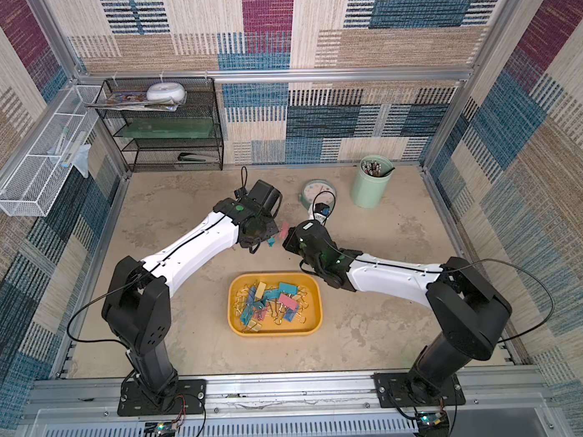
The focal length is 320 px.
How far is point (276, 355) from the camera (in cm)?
81.7
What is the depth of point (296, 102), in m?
1.062
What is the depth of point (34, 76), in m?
0.794
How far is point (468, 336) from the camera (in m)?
0.456
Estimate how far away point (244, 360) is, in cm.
80.5
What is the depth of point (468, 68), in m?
0.959
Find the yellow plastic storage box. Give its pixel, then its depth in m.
(260, 305), 0.837 m
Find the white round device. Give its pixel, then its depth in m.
(165, 91), 0.909 m
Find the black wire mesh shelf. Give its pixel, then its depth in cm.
(162, 123), 109.1 cm
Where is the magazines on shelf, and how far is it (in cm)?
(119, 101), 92.8 cm
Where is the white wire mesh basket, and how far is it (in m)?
(31, 190), 0.712 m
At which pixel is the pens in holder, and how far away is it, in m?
(373, 169), 0.977 m
